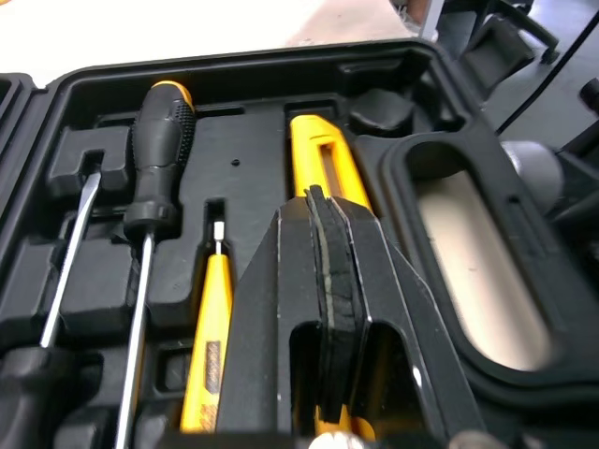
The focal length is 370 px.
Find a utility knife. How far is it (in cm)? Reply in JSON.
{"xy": [322, 163], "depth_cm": 14.2}
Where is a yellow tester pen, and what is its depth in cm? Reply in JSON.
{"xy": [208, 347], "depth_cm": 10.6}
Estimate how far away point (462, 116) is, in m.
0.157
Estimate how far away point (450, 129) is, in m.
0.164
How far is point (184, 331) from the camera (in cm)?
12.2
